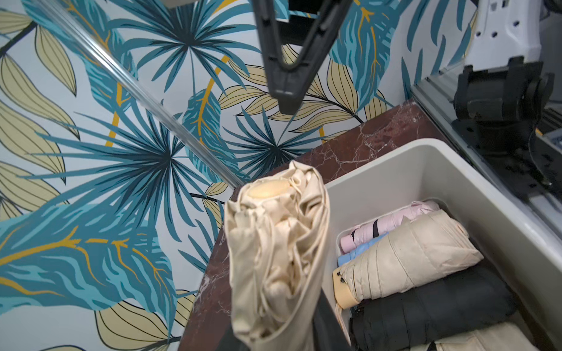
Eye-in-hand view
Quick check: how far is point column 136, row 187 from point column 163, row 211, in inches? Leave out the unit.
4.0
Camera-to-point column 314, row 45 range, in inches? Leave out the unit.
3.5
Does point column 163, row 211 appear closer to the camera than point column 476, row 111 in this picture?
no
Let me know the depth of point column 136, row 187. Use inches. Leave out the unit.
23.6
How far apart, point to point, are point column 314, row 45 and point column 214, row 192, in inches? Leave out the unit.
31.7
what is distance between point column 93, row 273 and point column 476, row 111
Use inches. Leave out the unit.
30.8
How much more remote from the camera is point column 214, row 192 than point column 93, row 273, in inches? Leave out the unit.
14.6
